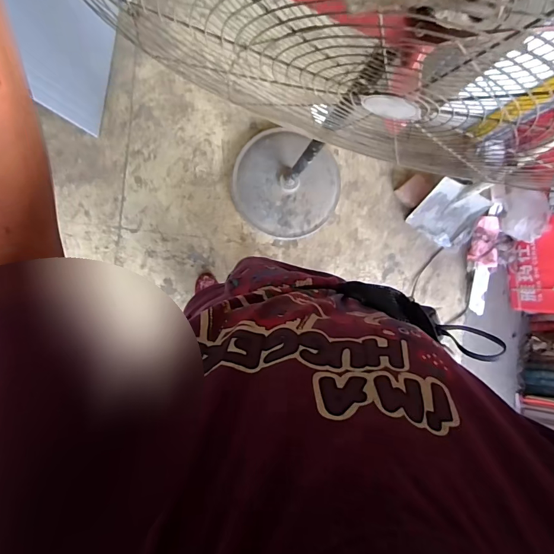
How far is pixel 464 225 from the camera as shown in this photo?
4.823 feet

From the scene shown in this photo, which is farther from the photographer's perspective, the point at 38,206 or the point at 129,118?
the point at 129,118

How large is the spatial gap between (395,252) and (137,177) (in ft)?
3.377

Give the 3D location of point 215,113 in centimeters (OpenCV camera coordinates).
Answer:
(-22.9, -60.9, 138.4)

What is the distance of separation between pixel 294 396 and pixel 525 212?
1.579 m

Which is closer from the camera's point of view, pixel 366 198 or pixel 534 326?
pixel 366 198

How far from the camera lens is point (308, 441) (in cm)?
21.0

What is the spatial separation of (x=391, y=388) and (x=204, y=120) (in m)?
1.348

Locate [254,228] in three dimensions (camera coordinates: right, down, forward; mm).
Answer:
(-86, -185, 1406)

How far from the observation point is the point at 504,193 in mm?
1466

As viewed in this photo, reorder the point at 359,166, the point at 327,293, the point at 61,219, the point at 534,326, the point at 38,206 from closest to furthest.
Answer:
the point at 38,206 < the point at 327,293 < the point at 61,219 < the point at 359,166 < the point at 534,326

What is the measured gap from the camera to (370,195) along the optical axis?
148.2 centimetres

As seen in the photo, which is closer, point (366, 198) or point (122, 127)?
point (122, 127)

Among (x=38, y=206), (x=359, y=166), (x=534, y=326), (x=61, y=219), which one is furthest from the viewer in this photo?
(x=534, y=326)

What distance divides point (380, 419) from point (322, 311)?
5.77 inches

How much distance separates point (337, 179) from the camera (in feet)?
4.733

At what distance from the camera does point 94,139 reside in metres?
1.296

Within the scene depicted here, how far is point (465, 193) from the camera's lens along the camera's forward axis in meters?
1.366

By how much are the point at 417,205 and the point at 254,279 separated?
114.2 centimetres

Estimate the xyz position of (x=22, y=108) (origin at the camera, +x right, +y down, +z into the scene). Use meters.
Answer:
(-0.132, -0.087, 0.193)

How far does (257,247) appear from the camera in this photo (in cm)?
141.7

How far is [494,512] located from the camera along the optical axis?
0.194 metres

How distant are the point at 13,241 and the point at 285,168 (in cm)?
121.3
